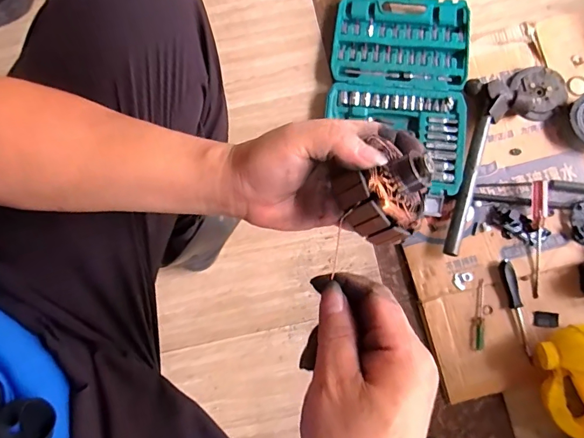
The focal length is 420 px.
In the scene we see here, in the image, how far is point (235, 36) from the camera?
0.851m

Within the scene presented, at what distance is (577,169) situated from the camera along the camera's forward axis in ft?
2.498

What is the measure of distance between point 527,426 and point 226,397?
50.6 centimetres

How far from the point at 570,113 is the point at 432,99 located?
256 mm

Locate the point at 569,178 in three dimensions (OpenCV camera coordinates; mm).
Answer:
(510, -74, 759)

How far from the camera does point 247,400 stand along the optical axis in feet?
2.383

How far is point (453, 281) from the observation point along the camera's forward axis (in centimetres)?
71.7

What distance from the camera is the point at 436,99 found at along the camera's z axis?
0.764 meters

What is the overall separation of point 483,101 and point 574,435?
1.838ft

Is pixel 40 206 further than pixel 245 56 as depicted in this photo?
No

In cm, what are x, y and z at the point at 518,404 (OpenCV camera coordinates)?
(37.3, 30.6, 68.6)

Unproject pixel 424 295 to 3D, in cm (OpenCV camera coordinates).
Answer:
(22.9, 13.2, 71.9)

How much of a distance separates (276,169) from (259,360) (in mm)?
543

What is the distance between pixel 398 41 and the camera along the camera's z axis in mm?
807

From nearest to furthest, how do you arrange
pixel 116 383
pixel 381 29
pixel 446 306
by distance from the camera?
pixel 116 383 < pixel 446 306 < pixel 381 29

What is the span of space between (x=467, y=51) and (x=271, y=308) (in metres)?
0.606

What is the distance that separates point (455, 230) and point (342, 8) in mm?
496

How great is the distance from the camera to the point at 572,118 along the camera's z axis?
0.757m

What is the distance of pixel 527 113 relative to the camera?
0.763m

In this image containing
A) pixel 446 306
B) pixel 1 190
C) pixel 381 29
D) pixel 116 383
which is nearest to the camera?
pixel 1 190

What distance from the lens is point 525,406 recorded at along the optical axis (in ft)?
2.252

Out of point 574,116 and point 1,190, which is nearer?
point 1,190

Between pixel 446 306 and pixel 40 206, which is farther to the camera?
pixel 446 306
